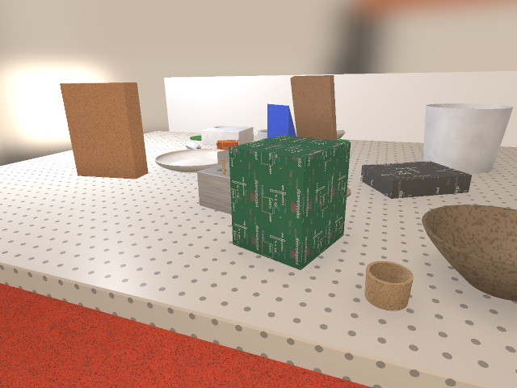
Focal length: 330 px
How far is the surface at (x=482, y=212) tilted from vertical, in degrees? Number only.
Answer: 30
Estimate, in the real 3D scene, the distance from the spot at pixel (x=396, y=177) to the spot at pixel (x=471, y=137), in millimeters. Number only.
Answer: 242
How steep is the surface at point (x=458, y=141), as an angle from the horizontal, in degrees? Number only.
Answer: 84
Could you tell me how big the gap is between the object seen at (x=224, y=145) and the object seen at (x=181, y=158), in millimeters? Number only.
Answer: 91
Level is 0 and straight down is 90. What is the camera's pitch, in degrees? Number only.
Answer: 19
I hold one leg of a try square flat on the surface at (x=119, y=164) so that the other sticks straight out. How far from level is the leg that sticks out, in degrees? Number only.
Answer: 0
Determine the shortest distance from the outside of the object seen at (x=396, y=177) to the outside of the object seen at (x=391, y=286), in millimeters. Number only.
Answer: 267
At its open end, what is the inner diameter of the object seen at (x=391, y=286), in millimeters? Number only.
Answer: 34
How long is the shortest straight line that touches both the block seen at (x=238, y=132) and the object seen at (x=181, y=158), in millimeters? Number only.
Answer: 159
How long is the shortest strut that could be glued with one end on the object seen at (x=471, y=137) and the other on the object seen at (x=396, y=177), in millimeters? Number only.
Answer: 66
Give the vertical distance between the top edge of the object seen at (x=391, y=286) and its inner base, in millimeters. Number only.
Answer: 24
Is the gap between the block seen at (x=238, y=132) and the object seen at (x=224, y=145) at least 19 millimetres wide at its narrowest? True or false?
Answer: false
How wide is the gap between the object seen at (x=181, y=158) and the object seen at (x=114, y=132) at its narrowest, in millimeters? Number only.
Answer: 20
